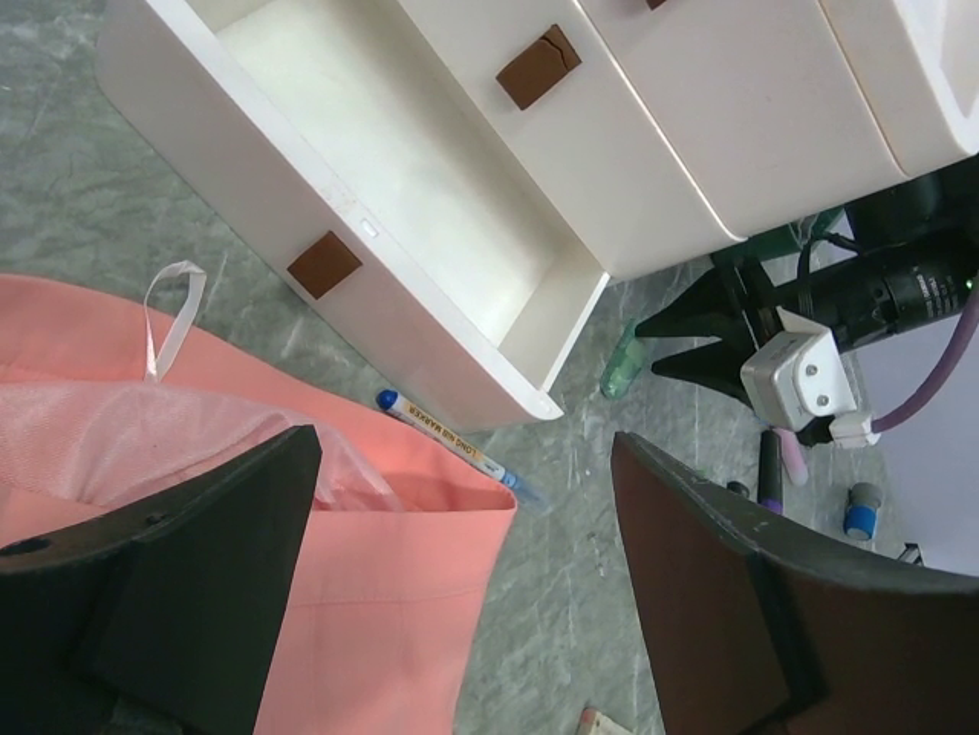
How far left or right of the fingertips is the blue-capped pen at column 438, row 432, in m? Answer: Maybe 0.024 m left.
